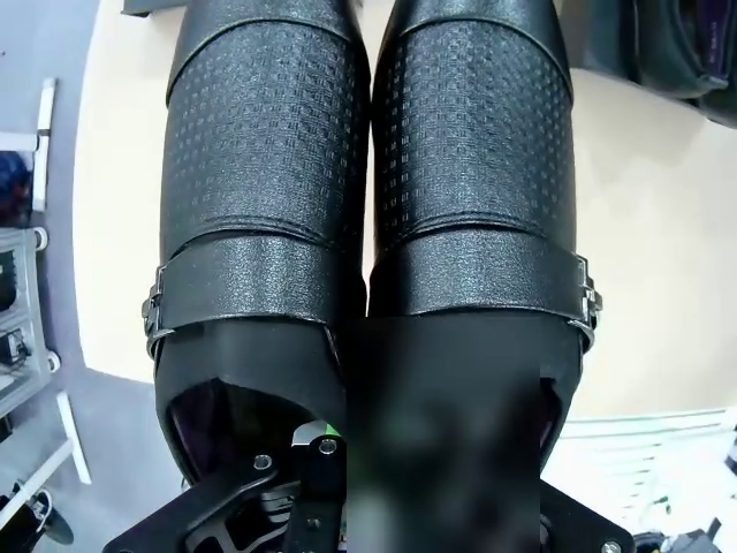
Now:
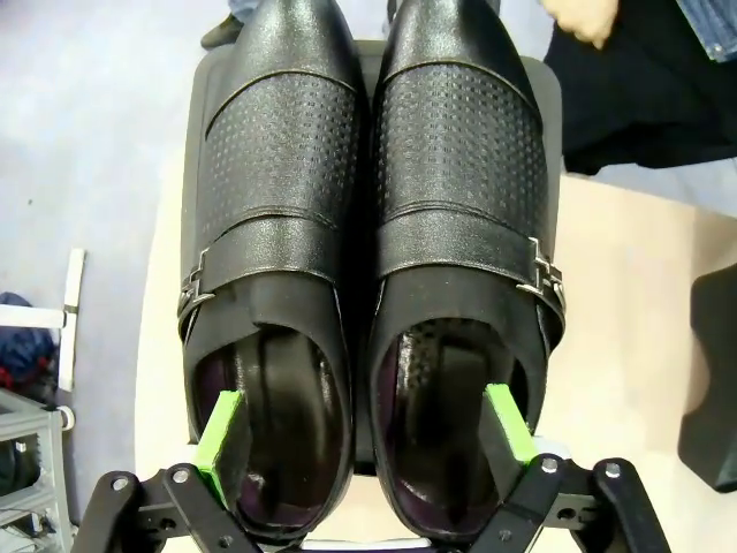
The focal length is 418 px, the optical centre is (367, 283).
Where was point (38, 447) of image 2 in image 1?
[14, 269]
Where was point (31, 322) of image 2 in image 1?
[5, 146]
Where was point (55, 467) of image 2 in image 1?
[30, 287]
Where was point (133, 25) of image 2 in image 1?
out of view
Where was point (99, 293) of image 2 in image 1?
[70, 112]
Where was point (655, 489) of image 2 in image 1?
hidden
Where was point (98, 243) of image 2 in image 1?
[69, 68]
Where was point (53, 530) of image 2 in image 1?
[29, 355]
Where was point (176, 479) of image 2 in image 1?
on the gripper
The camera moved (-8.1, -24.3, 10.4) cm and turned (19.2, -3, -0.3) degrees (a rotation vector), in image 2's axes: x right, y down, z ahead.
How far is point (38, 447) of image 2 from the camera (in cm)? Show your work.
Match in image 1: (14, 269)
Lens distortion: too large to triangulate
Depth ≈ 101.5 cm
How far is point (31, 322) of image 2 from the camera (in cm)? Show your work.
Match in image 1: (5, 146)
Lens distortion: too large to triangulate
Depth ≈ 103.9 cm
